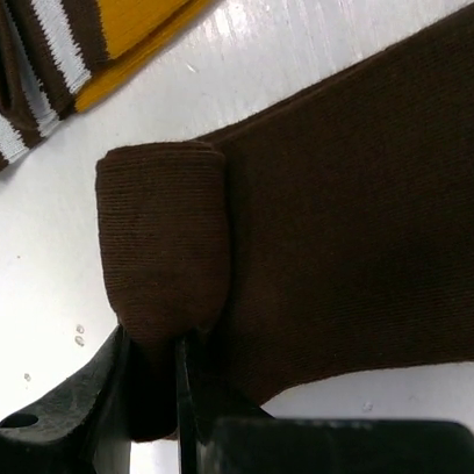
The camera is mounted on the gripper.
Q: Drag the mustard striped-cuff sock near x=7, y=69 horizontally toward the nearest side edge of the frame. Which of its sides is at the back, right or left?
A: right
Q: Is the gripper's left side, from the camera's view, the side facing the mustard striped-cuff sock near x=7, y=69?
A: yes
Q: The brown sock near x=345, y=231 gets reached by a sideways scan starting at the image centre if the scan goes which way, left or right?
A: right
